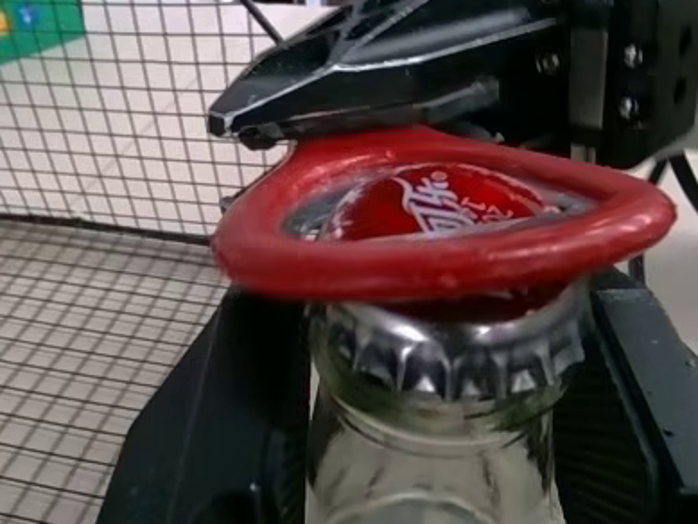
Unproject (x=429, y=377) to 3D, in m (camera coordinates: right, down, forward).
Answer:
(0.007, 0.010, 0.061)

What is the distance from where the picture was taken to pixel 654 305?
73 millimetres

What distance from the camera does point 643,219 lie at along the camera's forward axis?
0.067 metres

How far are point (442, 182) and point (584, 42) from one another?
0.063 m

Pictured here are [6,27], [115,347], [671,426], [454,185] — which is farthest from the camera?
[6,27]

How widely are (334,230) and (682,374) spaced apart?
3.7cm

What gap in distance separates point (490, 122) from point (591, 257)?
66mm

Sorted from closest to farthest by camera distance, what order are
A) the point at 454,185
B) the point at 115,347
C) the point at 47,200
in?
the point at 454,185, the point at 115,347, the point at 47,200

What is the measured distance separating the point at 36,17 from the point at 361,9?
0.528 metres

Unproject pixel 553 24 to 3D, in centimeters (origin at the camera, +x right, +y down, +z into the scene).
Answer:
(3.7, -4.3, 12.5)

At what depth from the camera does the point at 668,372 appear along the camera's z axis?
66 millimetres

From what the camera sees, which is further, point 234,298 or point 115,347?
point 115,347

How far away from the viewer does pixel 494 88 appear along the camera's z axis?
0.120 m

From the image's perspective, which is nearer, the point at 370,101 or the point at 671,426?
the point at 671,426

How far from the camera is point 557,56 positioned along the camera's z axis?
0.128 m

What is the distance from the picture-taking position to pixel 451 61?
10.9 centimetres

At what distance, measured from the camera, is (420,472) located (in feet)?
0.237

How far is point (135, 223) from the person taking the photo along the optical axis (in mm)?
384

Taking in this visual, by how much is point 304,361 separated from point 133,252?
0.313 meters

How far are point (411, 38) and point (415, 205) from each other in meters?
0.038

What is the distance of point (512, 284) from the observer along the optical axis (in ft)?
0.206

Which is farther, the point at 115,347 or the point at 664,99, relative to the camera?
the point at 115,347

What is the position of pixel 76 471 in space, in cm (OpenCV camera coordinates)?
(-9.7, 7.4, 25.6)
